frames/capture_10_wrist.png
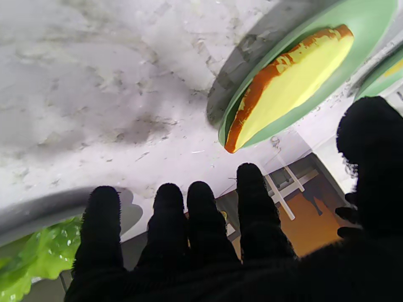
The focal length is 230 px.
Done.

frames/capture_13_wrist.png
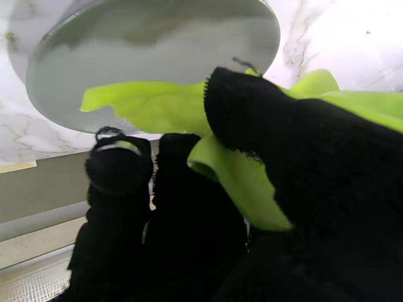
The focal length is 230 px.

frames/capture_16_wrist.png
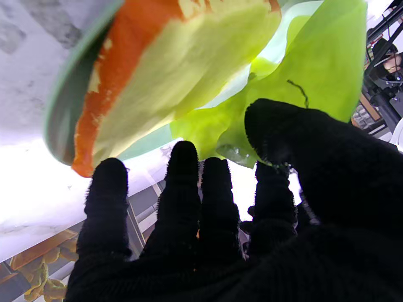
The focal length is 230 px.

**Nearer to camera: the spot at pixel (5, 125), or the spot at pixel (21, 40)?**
spot at pixel (21, 40)

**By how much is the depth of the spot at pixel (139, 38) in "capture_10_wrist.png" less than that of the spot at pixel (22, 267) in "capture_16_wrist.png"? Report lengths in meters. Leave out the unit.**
0.274

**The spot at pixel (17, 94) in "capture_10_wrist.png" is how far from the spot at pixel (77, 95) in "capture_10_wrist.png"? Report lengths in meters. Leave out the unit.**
0.025

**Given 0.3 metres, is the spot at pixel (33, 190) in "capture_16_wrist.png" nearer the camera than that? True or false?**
true

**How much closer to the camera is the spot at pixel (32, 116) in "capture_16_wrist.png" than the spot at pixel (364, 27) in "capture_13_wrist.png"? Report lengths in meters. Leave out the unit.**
0.110

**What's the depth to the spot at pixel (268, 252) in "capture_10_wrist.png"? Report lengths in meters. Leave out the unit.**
0.093

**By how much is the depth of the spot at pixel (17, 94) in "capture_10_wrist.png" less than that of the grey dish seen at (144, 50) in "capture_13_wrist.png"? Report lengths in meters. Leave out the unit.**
0.044

